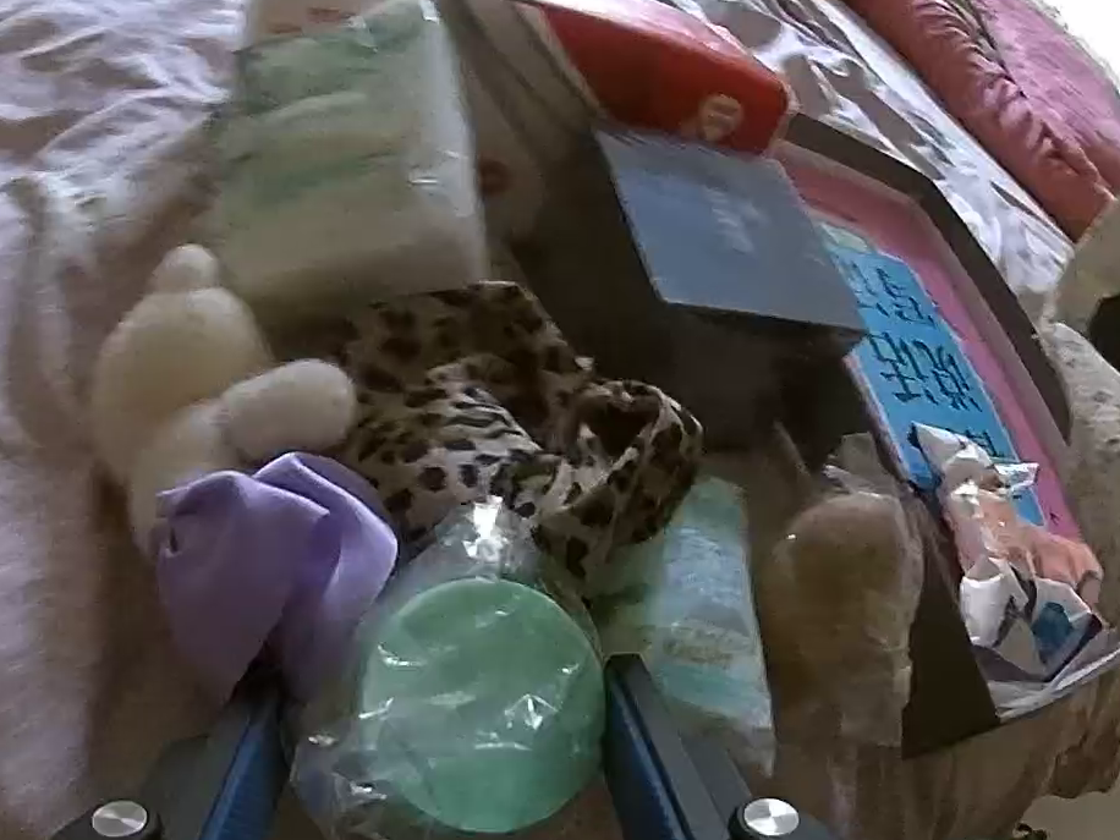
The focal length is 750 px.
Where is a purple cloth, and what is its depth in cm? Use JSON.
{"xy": [283, 560], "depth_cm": 10.1}
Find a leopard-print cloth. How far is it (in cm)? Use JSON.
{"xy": [479, 405], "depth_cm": 13.4}
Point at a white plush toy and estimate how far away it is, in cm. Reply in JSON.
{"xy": [187, 394], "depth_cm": 12.1}
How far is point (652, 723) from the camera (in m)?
0.093
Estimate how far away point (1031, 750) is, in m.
0.227
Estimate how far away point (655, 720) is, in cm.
9.4
